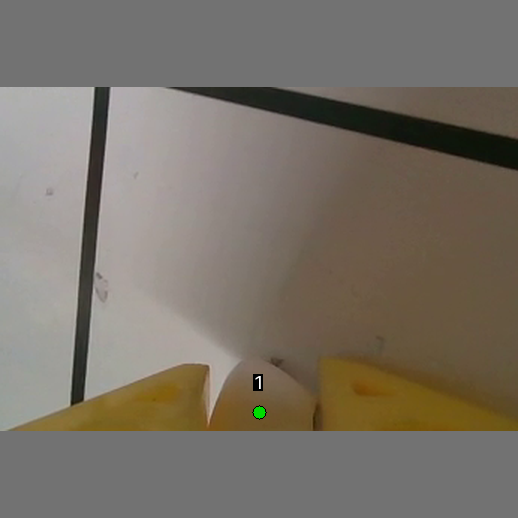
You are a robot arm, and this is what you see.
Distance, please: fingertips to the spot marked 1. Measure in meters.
0.003 meters
